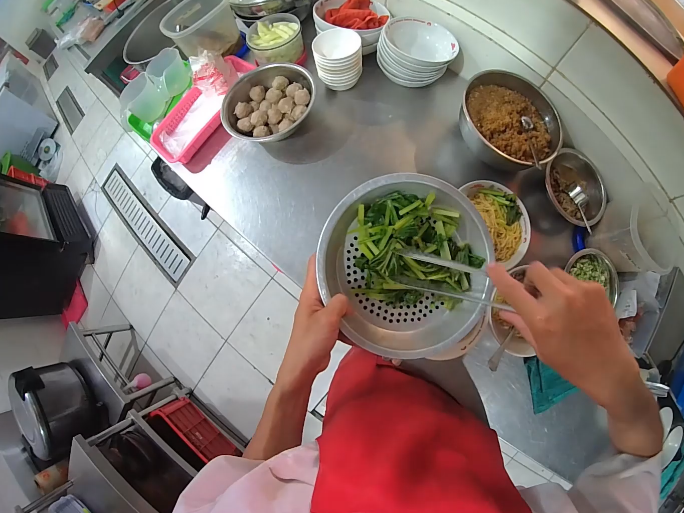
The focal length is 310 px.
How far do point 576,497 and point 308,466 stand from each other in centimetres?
31.6

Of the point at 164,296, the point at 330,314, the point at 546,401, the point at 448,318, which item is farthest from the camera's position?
the point at 164,296

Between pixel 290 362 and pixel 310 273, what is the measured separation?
0.102m

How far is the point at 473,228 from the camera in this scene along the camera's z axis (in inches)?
14.71

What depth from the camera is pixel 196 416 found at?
1268 mm

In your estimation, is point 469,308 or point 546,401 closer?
point 469,308

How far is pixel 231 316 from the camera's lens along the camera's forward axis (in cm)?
150.3

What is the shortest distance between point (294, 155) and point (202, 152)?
0.226 m

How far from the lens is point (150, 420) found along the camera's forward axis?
103.2 cm

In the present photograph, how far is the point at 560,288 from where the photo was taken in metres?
0.193

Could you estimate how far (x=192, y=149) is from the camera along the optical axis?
606mm

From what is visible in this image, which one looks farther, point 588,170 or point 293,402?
point 588,170

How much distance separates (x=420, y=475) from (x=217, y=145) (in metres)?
0.701

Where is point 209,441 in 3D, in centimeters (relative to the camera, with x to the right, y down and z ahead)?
(-65.4, 85.0, 116.6)

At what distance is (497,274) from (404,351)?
15.9 centimetres

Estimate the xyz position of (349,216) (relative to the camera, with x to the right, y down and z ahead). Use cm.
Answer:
(0.9, -4.9, 37.7)

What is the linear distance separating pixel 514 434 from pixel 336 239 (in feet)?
1.859

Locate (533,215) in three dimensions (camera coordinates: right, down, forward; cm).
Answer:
(44.2, -10.5, 61.7)

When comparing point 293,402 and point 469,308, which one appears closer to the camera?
point 293,402

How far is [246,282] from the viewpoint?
1.525 m

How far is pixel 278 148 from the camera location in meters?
0.609

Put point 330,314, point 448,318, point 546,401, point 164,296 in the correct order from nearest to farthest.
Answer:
point 330,314, point 448,318, point 546,401, point 164,296

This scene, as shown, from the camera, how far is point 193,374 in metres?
1.519
